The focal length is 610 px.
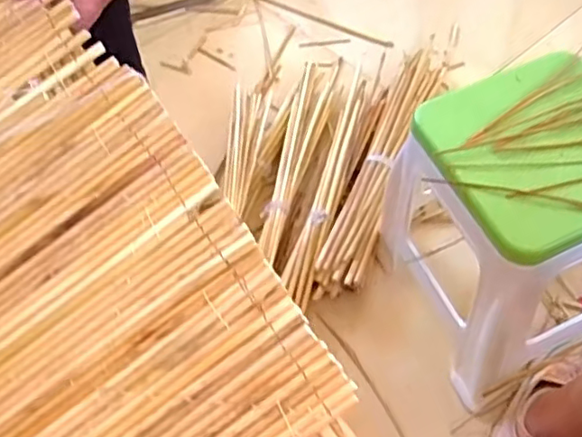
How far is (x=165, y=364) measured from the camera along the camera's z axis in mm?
445

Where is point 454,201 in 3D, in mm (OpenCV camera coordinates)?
(184, -19, 666)

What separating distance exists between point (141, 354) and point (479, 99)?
1.546 feet

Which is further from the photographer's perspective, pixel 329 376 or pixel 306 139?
pixel 306 139

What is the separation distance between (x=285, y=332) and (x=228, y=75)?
924 mm

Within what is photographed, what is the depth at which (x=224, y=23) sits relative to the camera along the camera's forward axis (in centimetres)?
135.5

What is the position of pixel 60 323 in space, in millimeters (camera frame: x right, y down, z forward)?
(-165, 77, 469)

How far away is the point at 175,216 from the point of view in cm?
45.9

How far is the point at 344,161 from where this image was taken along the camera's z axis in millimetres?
1051

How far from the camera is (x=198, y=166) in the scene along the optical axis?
46.3 centimetres

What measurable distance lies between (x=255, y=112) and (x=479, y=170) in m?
0.53

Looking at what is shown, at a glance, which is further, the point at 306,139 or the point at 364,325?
the point at 306,139

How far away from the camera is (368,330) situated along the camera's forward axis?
92.5 centimetres

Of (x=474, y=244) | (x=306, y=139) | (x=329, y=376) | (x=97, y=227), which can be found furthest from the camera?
(x=306, y=139)

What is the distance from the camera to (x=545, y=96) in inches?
26.87

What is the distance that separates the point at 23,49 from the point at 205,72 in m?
0.79

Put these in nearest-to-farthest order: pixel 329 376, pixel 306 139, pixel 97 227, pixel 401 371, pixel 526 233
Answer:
1. pixel 329 376
2. pixel 97 227
3. pixel 526 233
4. pixel 401 371
5. pixel 306 139

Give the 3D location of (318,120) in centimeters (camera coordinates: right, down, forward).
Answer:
(5.2, -18.0, 112.1)

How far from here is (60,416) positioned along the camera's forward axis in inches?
18.14

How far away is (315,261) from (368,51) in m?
0.53

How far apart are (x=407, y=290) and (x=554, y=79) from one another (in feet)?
1.29

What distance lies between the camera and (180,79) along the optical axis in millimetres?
1276

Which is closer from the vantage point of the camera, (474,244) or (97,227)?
(97,227)
